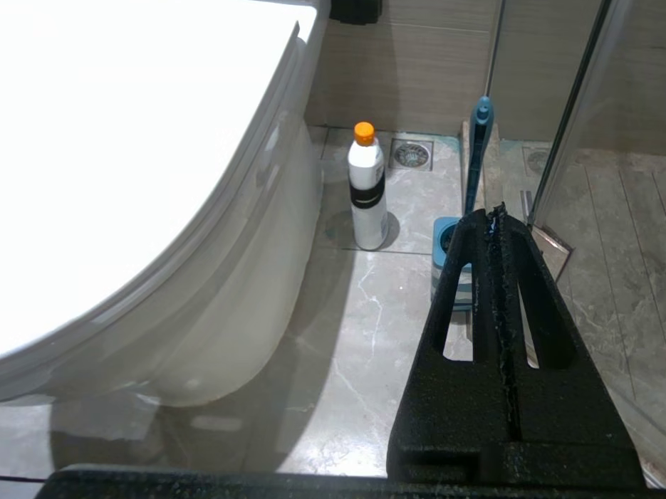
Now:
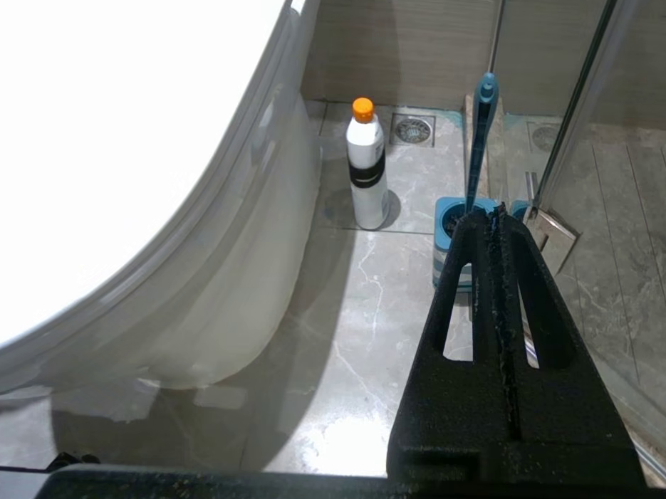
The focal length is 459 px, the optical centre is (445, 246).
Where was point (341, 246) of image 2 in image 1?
[341, 266]
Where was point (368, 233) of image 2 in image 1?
[368, 254]
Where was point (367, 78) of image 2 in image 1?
[367, 105]
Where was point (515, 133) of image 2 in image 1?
[510, 157]
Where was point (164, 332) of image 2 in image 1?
[170, 344]
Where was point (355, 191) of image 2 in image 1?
[355, 211]
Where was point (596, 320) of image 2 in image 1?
[592, 338]
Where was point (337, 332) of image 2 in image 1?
[336, 349]
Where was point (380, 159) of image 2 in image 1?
[380, 181]
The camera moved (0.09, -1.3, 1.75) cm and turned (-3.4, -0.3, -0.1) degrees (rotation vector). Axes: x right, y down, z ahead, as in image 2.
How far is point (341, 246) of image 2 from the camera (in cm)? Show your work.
Match in image 1: (341, 266)
Lens distortion: small
Corrected for the turn = (341, 266) rotated by (3.4, 0.3, 0.1) degrees = (344, 239)
Shift in y = 239 − 246 = -7 px, too small to triangulate
Depth ≈ 81.8 cm
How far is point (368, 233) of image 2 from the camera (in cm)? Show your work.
Match in image 1: (368, 254)
Lens distortion: small
Corrected for the turn = (368, 254) rotated by (3.4, 0.3, 0.1) degrees = (370, 227)
Shift in y = 227 − 233 = -6 px, too small to triangulate
Depth ≈ 83.4 cm
